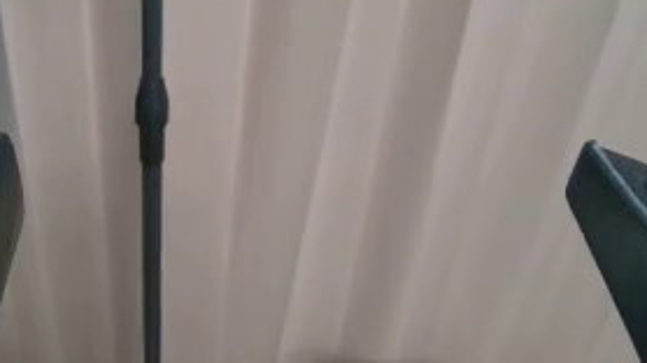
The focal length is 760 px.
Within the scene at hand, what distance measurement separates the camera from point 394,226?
1.183m

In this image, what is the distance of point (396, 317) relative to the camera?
1.277 metres

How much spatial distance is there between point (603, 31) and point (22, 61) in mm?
753

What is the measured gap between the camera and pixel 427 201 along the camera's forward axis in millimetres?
1137

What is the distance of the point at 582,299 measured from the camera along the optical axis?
1323mm

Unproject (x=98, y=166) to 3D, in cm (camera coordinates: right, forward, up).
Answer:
(-34.6, 114.3, 2.3)

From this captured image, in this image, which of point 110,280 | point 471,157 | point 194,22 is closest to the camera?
point 194,22

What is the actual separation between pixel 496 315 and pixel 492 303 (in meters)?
0.035

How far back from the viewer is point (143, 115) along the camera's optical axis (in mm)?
736

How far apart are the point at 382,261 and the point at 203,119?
381mm

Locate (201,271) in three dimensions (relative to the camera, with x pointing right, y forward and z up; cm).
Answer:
(-20.1, 122.8, -14.7)

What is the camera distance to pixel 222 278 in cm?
127.7

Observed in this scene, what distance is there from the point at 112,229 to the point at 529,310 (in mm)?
717

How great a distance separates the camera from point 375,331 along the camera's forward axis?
1312 mm

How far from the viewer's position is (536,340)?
4.527 feet

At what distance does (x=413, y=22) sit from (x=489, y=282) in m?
0.492

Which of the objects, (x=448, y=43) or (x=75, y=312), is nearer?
(x=448, y=43)

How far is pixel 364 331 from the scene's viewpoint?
1.324 meters

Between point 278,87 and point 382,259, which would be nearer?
point 278,87

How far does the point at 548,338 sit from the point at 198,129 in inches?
29.21

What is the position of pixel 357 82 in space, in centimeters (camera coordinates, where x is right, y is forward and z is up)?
(4.3, 103.0, 13.2)

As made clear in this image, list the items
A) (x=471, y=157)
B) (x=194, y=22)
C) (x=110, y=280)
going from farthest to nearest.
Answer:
(x=110, y=280) → (x=471, y=157) → (x=194, y=22)

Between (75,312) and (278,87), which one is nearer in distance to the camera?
(278,87)
